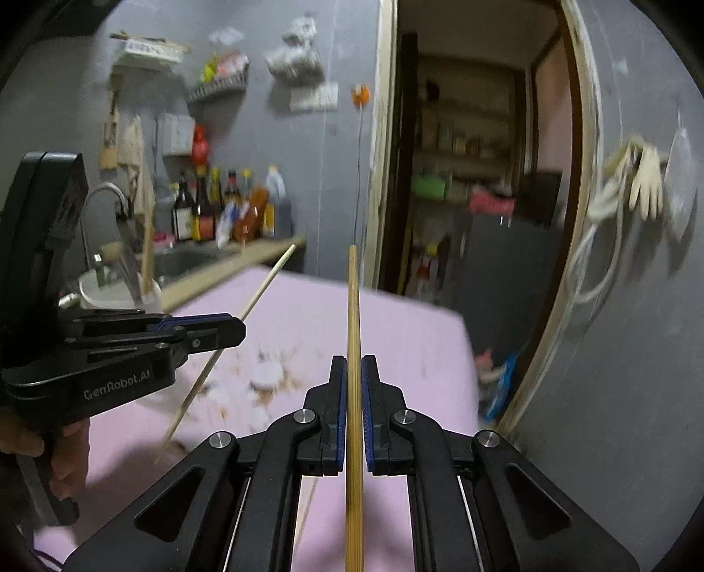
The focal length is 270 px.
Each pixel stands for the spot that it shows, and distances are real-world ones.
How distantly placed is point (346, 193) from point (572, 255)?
76.3cm

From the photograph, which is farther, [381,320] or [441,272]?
[441,272]

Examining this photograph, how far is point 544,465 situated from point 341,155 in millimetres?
1275

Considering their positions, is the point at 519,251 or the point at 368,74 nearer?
the point at 368,74

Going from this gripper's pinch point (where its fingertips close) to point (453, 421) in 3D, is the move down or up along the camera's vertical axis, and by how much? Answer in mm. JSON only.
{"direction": "down", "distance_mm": 95}

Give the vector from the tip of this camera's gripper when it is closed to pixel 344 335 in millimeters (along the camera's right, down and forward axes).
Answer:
(-8, 24, 253)

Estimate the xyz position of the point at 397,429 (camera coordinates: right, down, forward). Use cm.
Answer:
(1.4, 3.9, 6.9)

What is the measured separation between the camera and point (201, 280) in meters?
0.532

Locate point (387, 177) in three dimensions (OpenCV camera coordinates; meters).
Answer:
(0.121, -0.362, 0.787)

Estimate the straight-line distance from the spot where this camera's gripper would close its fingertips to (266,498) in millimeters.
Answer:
90

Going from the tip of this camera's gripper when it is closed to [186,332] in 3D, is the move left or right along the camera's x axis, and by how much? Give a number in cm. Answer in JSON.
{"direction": "left", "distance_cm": 8.2}

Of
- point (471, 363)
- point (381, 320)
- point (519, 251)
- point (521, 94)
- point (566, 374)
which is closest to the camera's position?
point (471, 363)

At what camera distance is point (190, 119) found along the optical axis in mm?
716

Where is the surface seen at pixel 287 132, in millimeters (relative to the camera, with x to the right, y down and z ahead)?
(-205, -537, 769)

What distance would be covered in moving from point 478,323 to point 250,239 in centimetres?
103.5

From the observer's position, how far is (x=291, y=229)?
2.945 ft

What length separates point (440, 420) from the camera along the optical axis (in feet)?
0.798

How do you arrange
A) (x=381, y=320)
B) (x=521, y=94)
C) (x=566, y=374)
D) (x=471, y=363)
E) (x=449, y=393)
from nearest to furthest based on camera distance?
(x=449, y=393)
(x=471, y=363)
(x=381, y=320)
(x=566, y=374)
(x=521, y=94)

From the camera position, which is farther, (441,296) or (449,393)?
(441,296)

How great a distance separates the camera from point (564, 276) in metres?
0.687

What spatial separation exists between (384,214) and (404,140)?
925mm

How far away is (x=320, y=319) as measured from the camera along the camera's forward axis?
1.362 feet

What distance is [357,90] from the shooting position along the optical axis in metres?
0.642

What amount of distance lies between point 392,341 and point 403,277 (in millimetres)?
1528

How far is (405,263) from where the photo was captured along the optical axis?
186.1 centimetres

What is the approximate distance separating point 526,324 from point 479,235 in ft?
1.628

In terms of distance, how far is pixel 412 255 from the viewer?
75.94 inches
